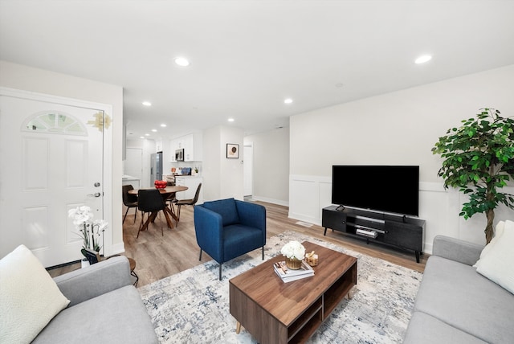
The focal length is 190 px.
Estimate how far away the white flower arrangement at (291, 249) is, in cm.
158.7
